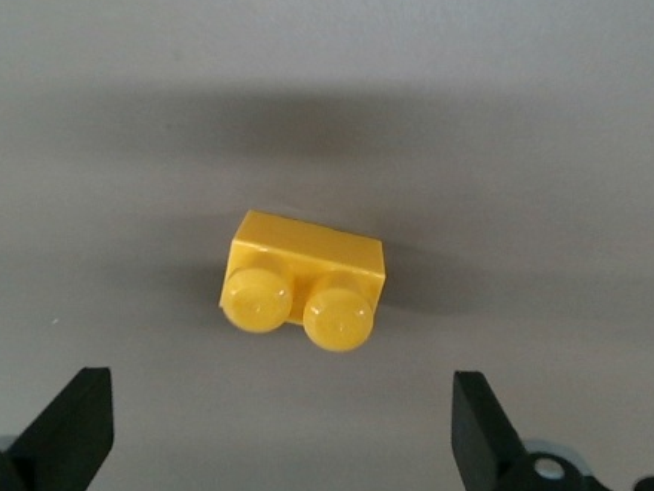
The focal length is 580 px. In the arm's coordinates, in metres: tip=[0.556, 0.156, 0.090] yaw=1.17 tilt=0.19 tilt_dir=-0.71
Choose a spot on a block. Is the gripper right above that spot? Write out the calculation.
Block: pixel (295, 271)
Spot straight below the gripper: (303, 285)
Error right in the picture ≈ -0.003 m
Error up in the picture ≈ 0.003 m
Picture right, in the arm's axes = (cos(yaw), sin(yaw)) = (cos(1.17), sin(1.17)) = (0.390, 0.921)
Picture up, in the arm's axes = (-sin(yaw), cos(yaw)) = (-0.921, 0.390)
Move = error right × picture right + error up × picture up = -0.003 × (0.390, 0.921) + 0.003 × (-0.921, 0.390) = (-0.004, -0.002) m
New position = tip + move = (0.556, 0.156) + (-0.004, -0.002) = (0.552, 0.154) m
Length of the move = √((-0.004)² + (-0.002)²) = 0.004 m
Lined up (within 0.02 m)? 0.004 < 0.02, so yes
